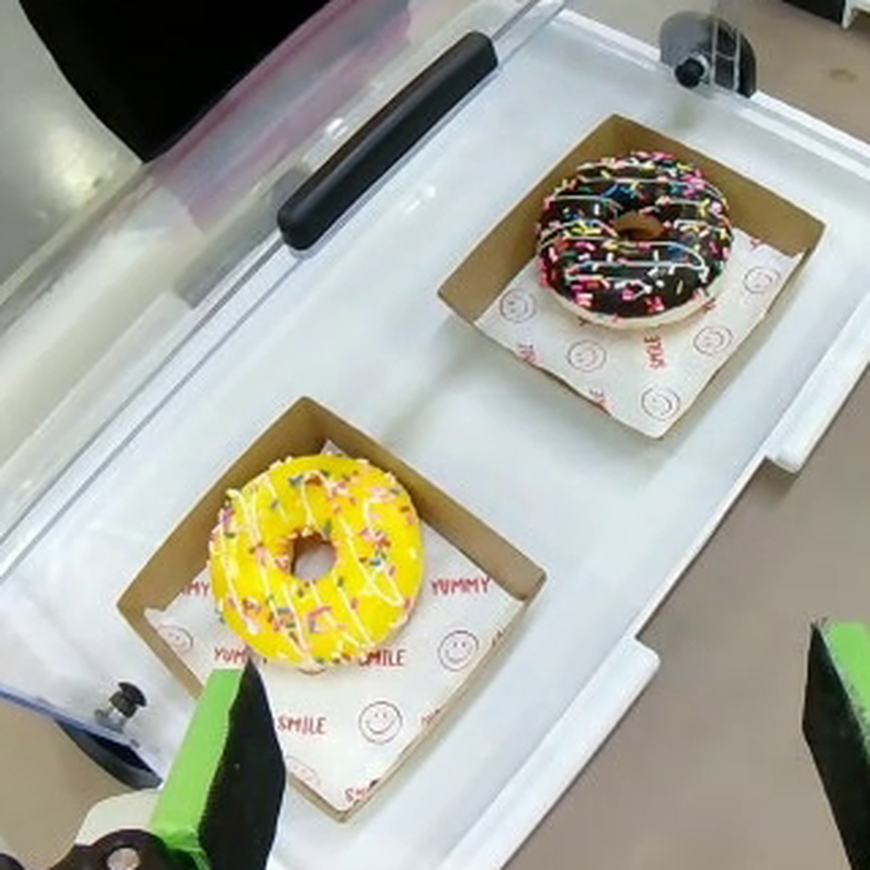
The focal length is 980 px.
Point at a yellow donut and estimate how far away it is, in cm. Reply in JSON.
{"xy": [333, 621], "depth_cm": 38.8}
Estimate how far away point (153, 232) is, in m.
0.289
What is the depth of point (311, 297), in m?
0.499
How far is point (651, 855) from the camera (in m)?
0.362
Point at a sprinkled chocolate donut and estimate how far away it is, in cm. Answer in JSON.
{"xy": [634, 235], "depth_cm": 45.5}
